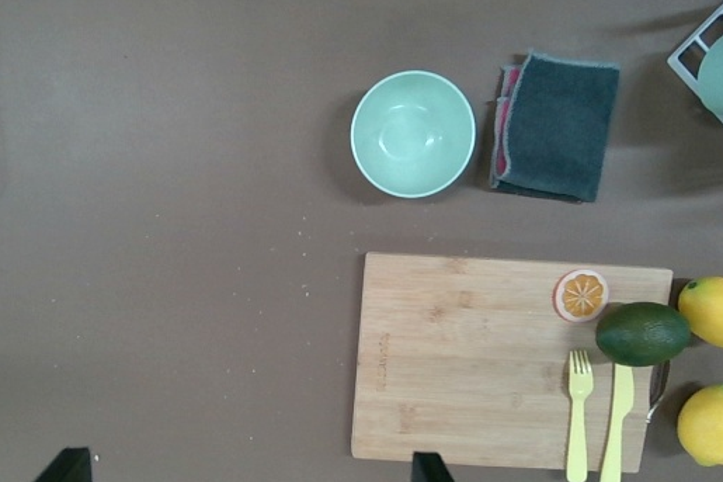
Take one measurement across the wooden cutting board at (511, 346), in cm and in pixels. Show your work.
Physical size ~ 23.6 cm
Edge pixels: (505, 465), (517, 260)
Apparent size = sqrt((517 - 505)**2 + (465 - 260)**2) = 205 px
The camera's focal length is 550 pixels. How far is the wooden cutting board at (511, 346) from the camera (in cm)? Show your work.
Depth = focal length * physical size / apparent size = 550 * 23.6 / 205 = 63.3 cm
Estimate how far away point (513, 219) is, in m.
0.583
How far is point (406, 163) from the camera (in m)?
0.561
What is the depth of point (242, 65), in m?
0.566
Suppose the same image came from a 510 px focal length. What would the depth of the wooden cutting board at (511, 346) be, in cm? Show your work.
Depth = focal length * physical size / apparent size = 510 * 23.6 / 205 = 58.7 cm
